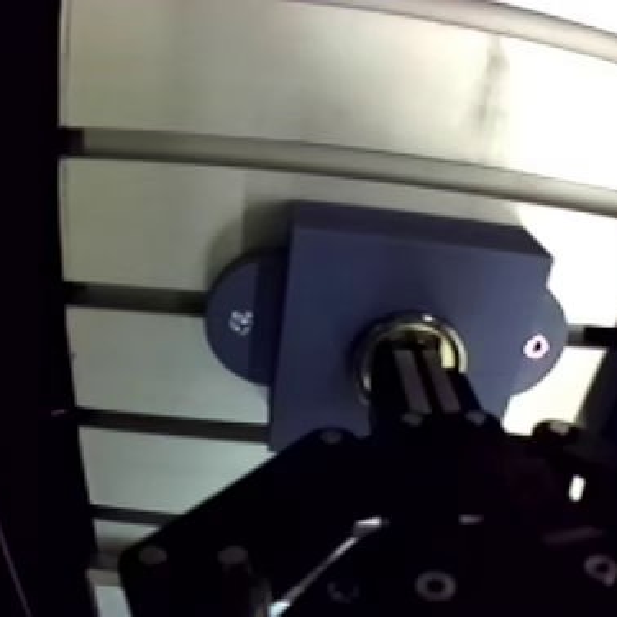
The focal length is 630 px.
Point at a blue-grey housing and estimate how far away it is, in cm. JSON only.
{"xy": [325, 286], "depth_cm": 17.0}
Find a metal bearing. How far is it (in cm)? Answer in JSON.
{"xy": [379, 333], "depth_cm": 17.5}
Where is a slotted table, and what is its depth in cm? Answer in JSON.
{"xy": [268, 82], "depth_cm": 16.6}
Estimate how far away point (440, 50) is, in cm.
16.3
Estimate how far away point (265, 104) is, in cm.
16.9
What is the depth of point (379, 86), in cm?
16.7
